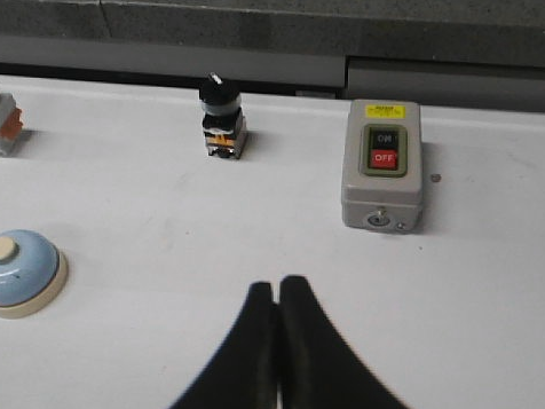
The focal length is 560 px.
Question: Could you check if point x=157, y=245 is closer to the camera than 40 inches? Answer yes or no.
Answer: Yes

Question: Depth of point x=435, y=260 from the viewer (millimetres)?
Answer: Roughly 422 millimetres from the viewpoint.

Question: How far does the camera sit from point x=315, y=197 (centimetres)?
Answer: Approximately 46.7 centimetres.

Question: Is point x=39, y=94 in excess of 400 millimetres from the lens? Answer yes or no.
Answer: Yes

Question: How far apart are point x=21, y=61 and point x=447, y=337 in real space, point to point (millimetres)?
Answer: Looks like 492 millimetres.

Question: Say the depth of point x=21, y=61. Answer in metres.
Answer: Depth: 0.588 metres.

